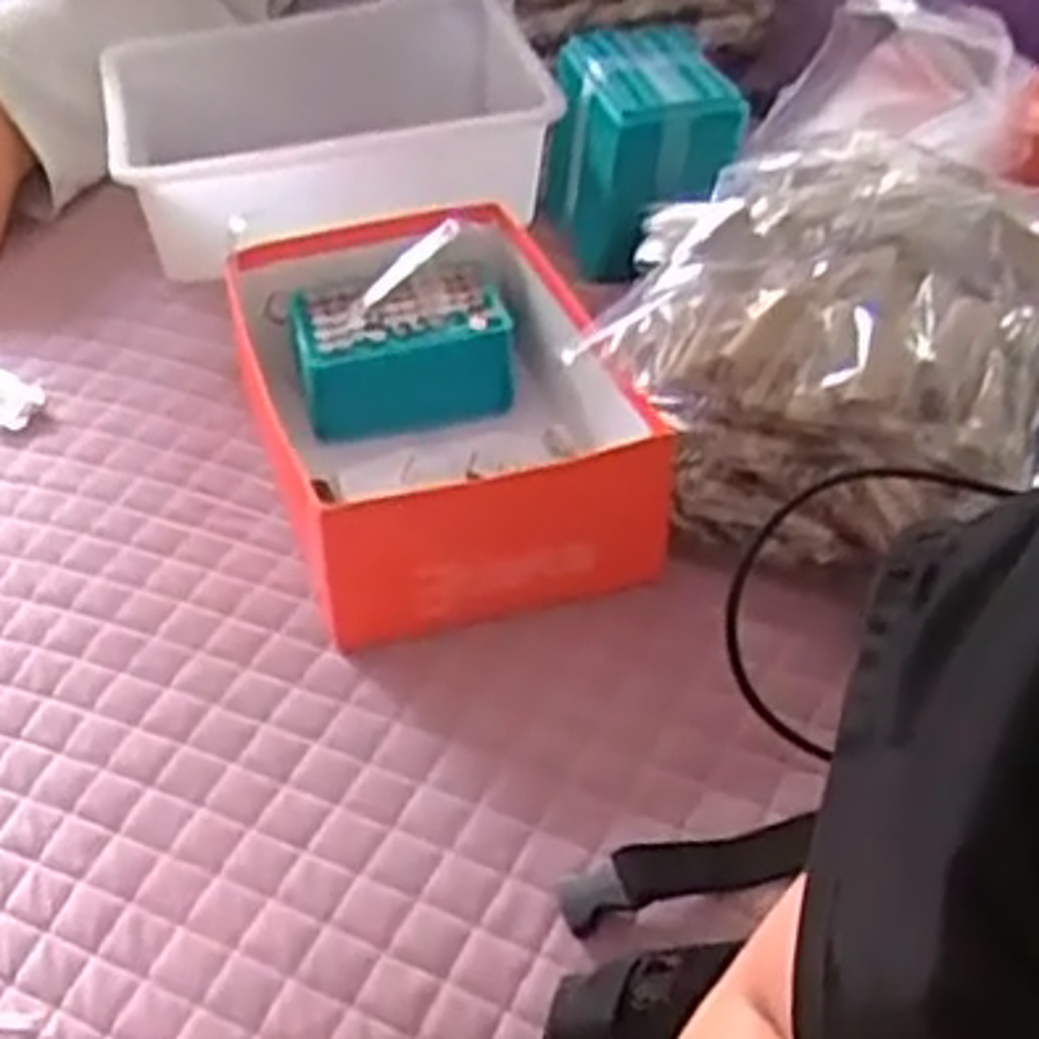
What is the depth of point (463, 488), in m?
0.871
